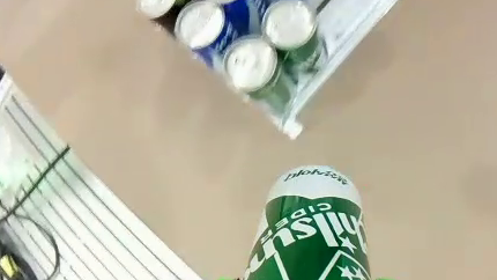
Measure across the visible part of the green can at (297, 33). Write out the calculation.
True span ≈ 4.6 cm
Endpoints: (277, 49), (316, 20)
Span in the image = √((316 - 277)² + (49 - 20)²) = 49 px
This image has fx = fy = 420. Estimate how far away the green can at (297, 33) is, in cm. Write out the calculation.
Depth = focal length · true span / span in the image = 420 · 4.6 / 49 = 39.4 cm
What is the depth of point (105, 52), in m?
0.559
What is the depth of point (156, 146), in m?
0.540
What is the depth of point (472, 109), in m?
0.480
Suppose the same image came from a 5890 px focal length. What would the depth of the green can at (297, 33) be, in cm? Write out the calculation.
Depth = focal length · true span / span in the image = 5890 · 4.6 / 49 = 552.9 cm
